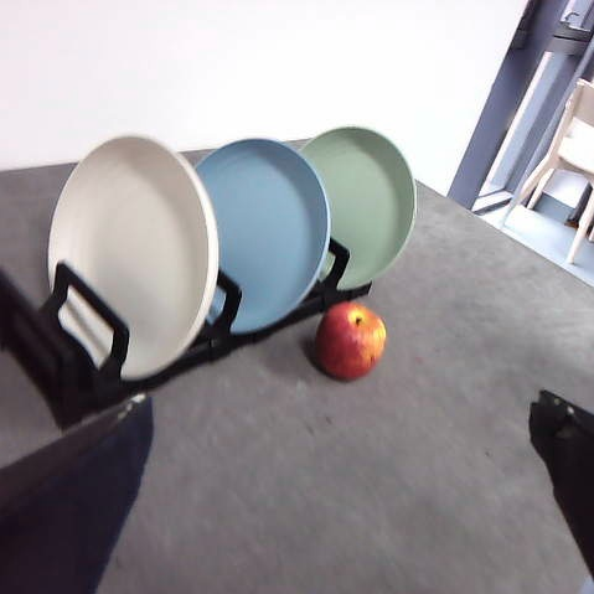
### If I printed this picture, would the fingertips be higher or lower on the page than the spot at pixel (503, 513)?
Higher

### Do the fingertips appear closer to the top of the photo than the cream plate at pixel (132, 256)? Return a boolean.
False

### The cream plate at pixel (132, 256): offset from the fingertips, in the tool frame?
7.7 inches left, then 2.9 inches down, then 15.1 inches forward

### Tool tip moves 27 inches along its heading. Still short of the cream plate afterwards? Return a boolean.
False

